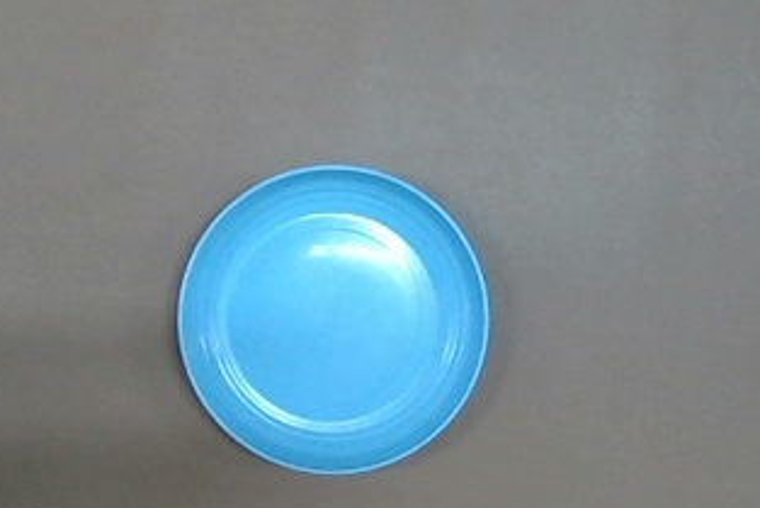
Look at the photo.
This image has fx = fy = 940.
Q: Set the gripper width for the blue plate seen at (331, 295): how wide is it?
A: 7.7 in.
